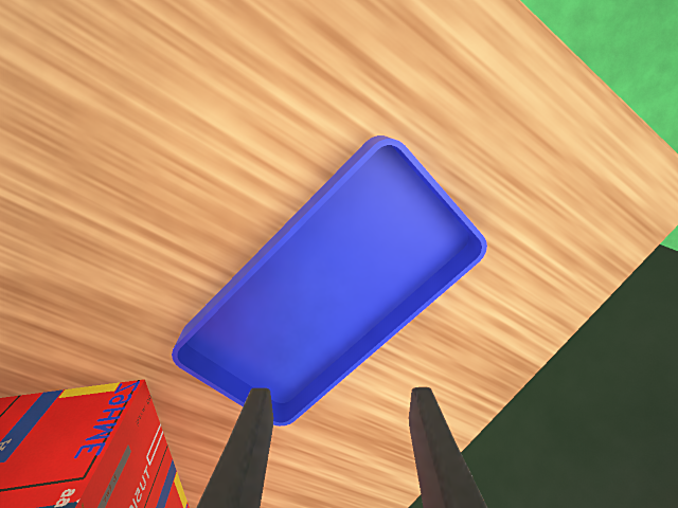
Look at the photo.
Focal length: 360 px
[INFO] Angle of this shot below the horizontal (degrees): 67
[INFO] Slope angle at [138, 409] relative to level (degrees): 90
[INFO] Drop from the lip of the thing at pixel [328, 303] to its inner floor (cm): 1.2
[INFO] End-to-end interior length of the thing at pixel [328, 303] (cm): 12.1
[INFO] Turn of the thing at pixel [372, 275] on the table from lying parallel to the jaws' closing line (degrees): 44
